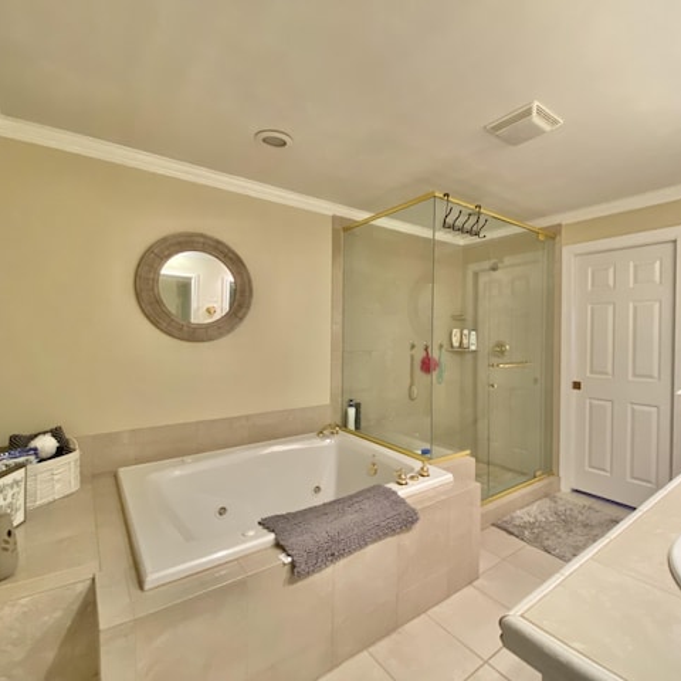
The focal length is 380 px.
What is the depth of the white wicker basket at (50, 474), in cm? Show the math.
Edge pixels: (73, 439), (27, 509)
Physical size ≈ 38.8 cm
Size in pixels = √((73 - 27)² + (509 - 439)²) = 84 px
Distance from the camera = focal length × physical size / size in pixels = 380 × 38.8 / 84 = 175.5 cm
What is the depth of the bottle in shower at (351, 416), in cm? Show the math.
Edge pixels: (351, 399), (351, 430)
Physical size ≈ 24.2 cm
Size in pixels = 430 - 399 = 31 px
Distance from the camera = focal length × physical size / size in pixels = 380 × 24.2 / 31 = 296.6 cm
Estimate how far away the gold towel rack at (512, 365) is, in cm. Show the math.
Edge pixels: (489, 366), (530, 364)
Physical size ≈ 36.3 cm
Size in pixels = √((530 - 489)² + (366 - 364)²) = 41 px
Distance from the camera = focal length × physical size / size in pixels = 380 × 36.3 / 41 = 336.4 cm
